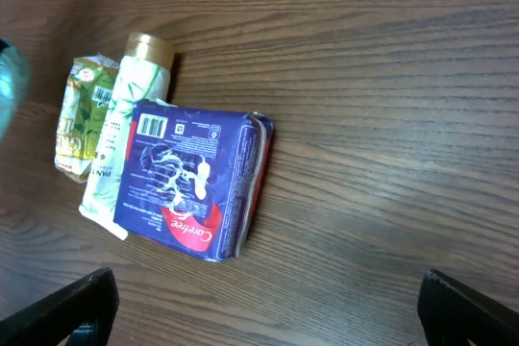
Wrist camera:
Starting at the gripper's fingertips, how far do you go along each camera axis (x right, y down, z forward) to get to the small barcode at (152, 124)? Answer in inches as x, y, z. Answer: (-3.9, -3.0, 7.0)
